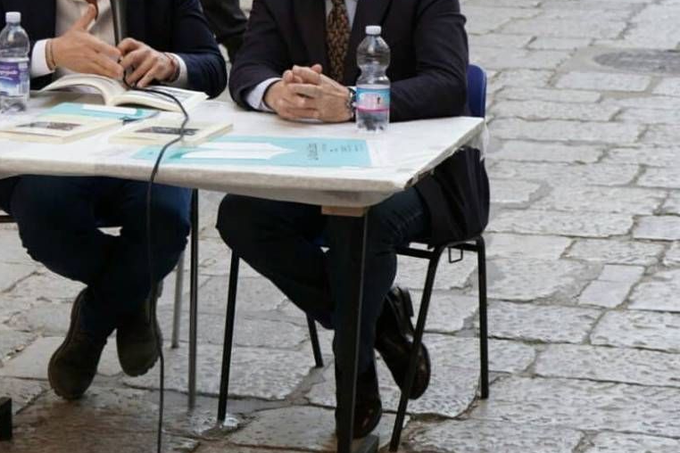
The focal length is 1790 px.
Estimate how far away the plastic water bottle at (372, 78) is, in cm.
411.7
